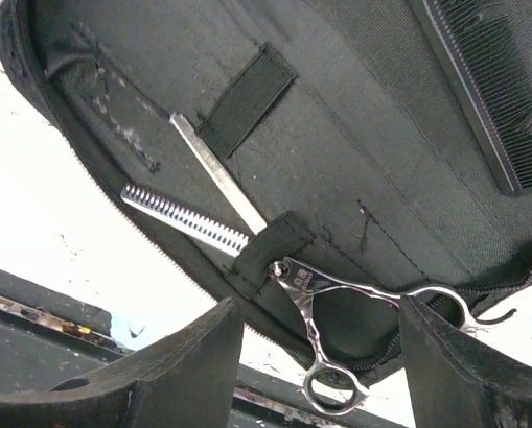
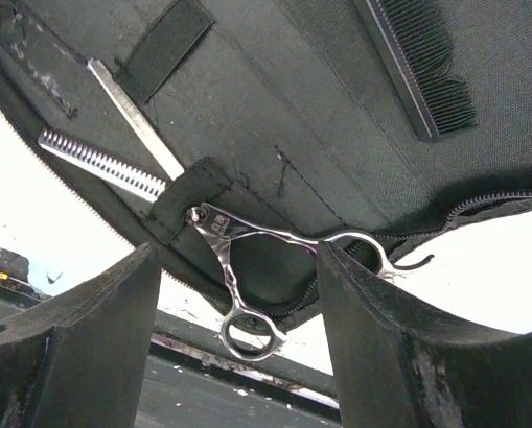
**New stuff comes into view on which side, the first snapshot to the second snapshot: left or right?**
right

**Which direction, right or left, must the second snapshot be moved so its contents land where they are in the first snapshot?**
right

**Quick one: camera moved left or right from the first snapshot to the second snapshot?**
right

